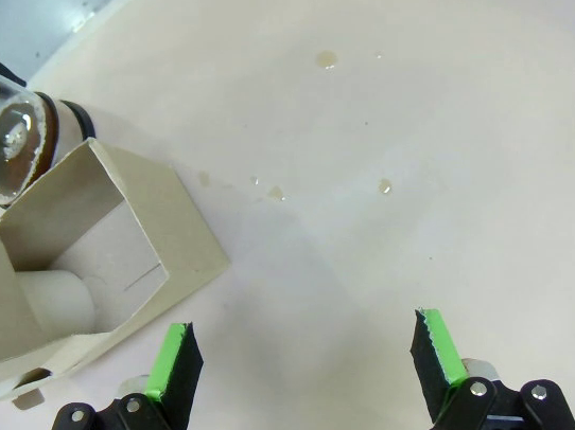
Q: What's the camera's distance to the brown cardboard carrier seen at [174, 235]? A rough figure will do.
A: About 20 centimeters.
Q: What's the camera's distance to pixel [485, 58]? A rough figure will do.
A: About 23 centimeters.
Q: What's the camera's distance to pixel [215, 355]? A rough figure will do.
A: About 25 centimeters.
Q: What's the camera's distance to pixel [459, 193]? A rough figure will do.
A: About 23 centimeters.
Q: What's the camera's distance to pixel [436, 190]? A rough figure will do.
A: About 23 centimeters.
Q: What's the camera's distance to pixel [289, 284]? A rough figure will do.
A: About 24 centimeters.
